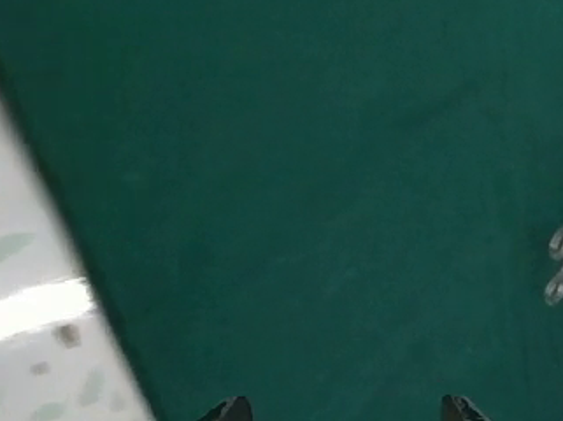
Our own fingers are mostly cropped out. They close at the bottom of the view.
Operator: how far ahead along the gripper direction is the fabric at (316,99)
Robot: 7.3 inches ahead.
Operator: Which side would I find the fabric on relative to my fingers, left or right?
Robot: Left, that's it.
